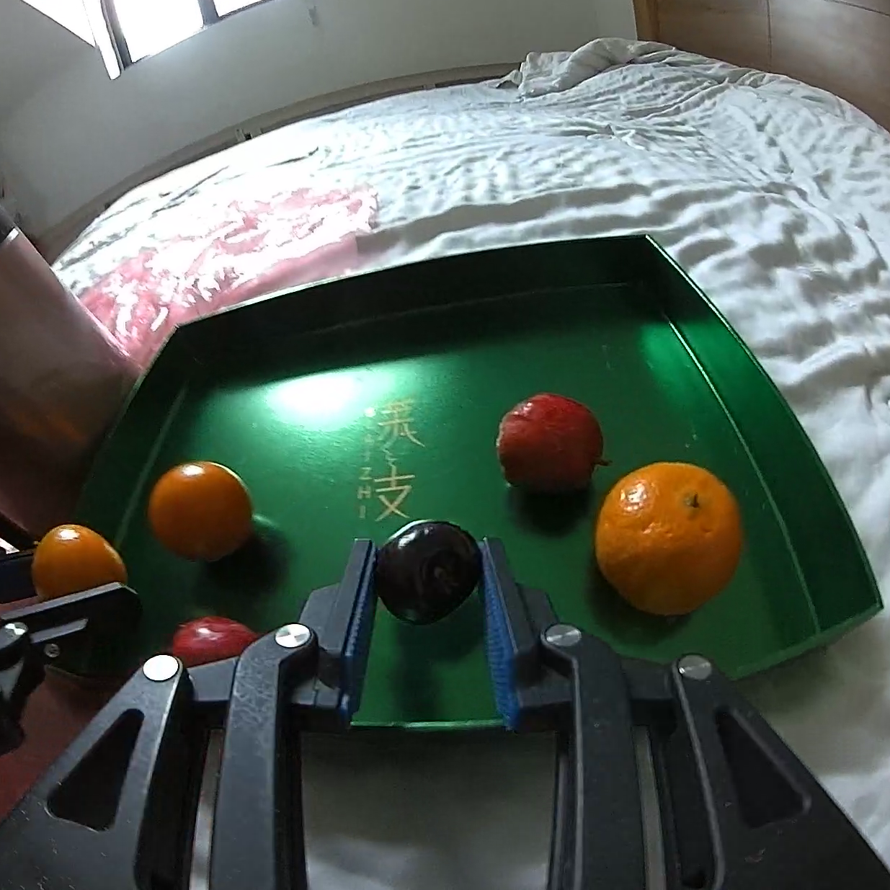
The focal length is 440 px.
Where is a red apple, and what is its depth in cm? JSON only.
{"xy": [550, 444], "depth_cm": 13.9}
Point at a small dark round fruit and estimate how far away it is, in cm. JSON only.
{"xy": [432, 588], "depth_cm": 11.0}
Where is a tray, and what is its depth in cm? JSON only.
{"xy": [410, 271], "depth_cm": 23.7}
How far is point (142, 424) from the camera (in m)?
0.215
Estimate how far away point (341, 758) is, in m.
0.102
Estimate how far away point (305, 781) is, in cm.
9.7
